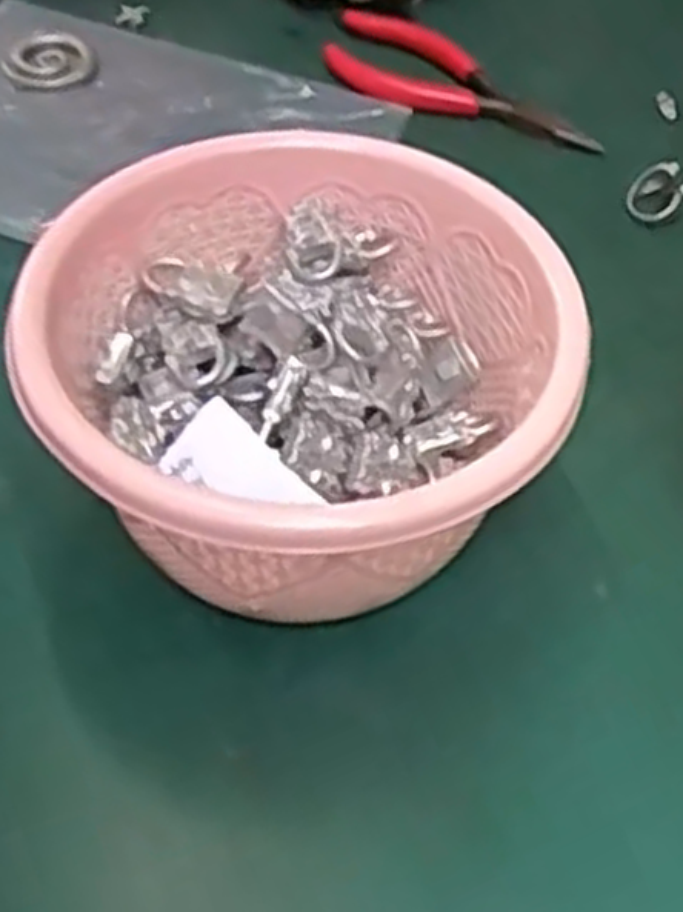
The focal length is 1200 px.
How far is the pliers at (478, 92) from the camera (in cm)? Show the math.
Opposite edges: (322, 54), (600, 143)
Real span across the view ≈ 13.3 cm
Span in pixels = √((600 - 322)² + (143 - 54)²) = 292 px
Distance = focal length · real span / span in pixels = 1200 · 13.3 / 292 = 54.7 cm
